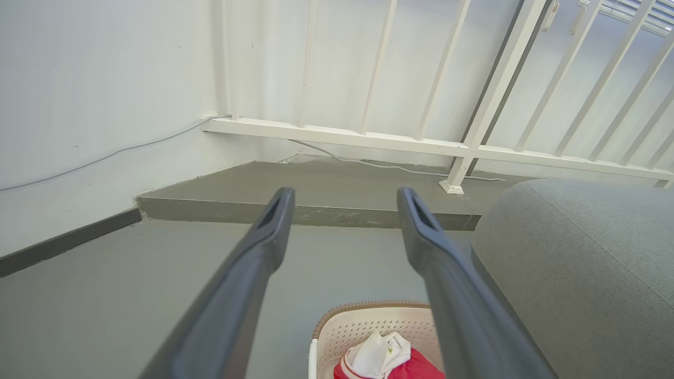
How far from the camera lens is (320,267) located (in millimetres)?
659

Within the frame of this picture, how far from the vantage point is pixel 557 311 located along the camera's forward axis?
16.75 inches

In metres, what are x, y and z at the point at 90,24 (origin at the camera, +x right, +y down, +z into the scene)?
(-0.450, -0.287, 0.441)

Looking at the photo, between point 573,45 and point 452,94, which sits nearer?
point 573,45

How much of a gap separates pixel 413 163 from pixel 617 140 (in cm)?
80.7

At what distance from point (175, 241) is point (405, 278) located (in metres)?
0.60

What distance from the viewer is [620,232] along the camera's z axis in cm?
40.5

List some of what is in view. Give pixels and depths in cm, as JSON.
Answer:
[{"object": "white railing", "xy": [500, 88], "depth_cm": 76.4}]

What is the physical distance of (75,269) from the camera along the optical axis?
537 mm

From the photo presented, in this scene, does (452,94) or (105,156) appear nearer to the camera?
(105,156)

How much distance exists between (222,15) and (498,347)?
76.3 centimetres

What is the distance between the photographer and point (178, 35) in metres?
0.56

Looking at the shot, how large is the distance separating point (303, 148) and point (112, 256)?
65.8 cm

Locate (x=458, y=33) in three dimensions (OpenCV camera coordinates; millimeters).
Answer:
(322, -388, 665)

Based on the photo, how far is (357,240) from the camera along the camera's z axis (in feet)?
2.49

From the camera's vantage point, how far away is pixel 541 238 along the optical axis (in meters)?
0.48

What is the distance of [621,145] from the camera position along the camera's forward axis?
971mm

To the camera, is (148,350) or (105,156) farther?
(105,156)
